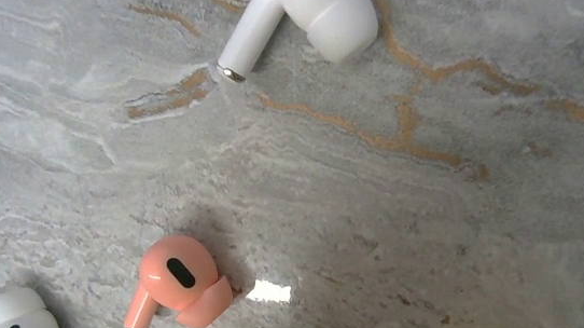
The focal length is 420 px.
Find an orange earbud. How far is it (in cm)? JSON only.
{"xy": [180, 277], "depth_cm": 8.8}
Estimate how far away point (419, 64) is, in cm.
7.7
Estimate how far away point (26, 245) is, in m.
0.116
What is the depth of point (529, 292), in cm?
8.1
